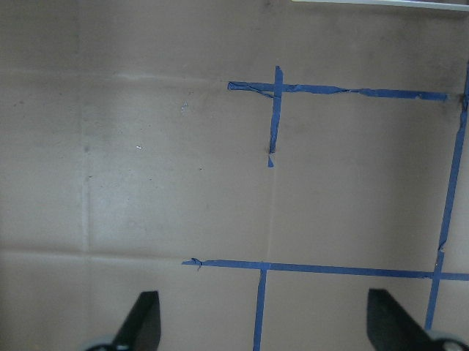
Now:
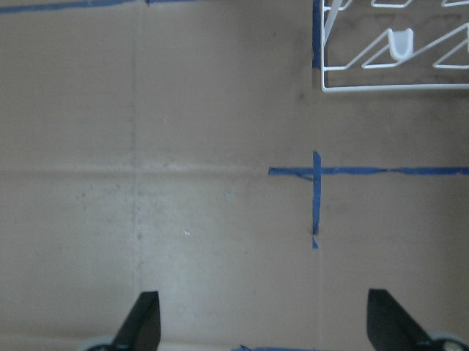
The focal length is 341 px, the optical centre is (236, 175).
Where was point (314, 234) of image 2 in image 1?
[270, 153]
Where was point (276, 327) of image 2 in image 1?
[228, 242]
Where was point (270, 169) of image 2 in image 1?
[230, 83]
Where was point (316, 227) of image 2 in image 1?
[273, 146]
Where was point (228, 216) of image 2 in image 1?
[183, 131]
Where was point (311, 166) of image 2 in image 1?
[273, 82]
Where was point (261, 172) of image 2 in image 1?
[219, 86]
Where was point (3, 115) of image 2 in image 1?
out of view
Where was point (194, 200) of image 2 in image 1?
[147, 113]
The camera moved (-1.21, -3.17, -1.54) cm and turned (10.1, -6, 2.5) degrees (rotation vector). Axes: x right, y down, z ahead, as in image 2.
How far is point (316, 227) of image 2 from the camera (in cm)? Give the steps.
In image 1: (273, 146)
Lens distortion: small
Without the rotation = (273, 146) rotated by (-10.1, 6, -2.5) degrees = (310, 204)
Disparity in y = 204 − 227 = -23 px
Pixels from centre = 204 − 175 = 29 px
Depth = (focal length × move down − pixels from centre × move ahead) / disparity = (341 × (-3.17) − 29 × (-1.54)) / (-23) = (-1080.97 − (-44.66)) / (-23) = -1036.31 / (-23) = 45.1 cm
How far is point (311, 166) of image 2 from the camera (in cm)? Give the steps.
In image 1: (273, 82)
Lens distortion: small
Without the rotation = (273, 82) rotated by (-10.1, 6, -2.5) degrees = (305, 141)
Disparity in y = 141 − 166 = -25 px
Pixels from centre = 141 − 175 = -34 px
Depth = (focal length × move down − pixels from centre × move ahead) / disparity = (341 × (-3.17) − (-34) × (-1.54)) / (-25) = (-1080.97 − 52.36) / (-25) = -1133.33 / (-25) = 45.3 cm
